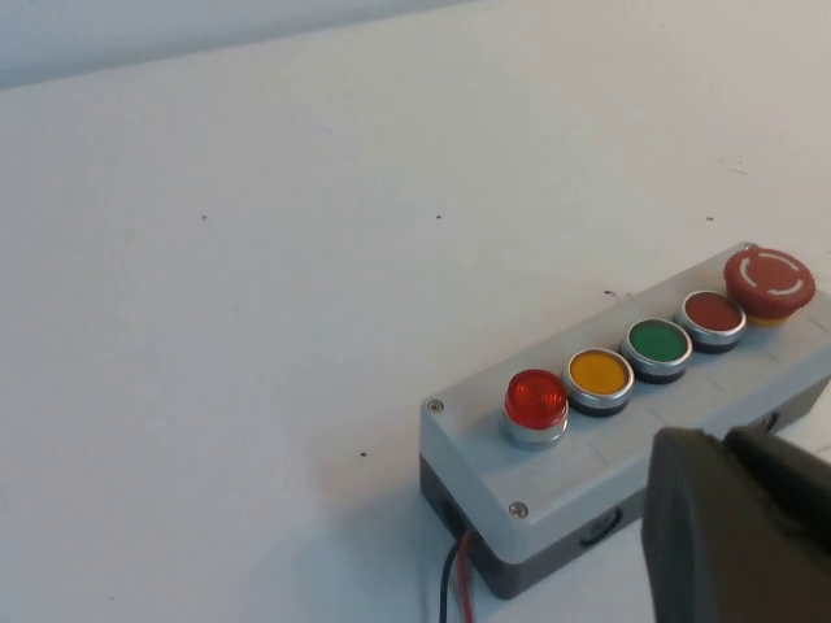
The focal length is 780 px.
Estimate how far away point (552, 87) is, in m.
0.630
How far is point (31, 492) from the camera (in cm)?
38.8
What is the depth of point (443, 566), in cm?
35.5
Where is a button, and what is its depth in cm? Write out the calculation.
Position in the image: (599, 377)
Opposite edges: (564, 382), (632, 382)
Size in pixels = 632 - 564 = 68 px
Physical size ≈ 2.8 cm
Distance from the camera = focal length × physical size / size in pixels = 780 × 2.8 / 68 = 32.1 cm
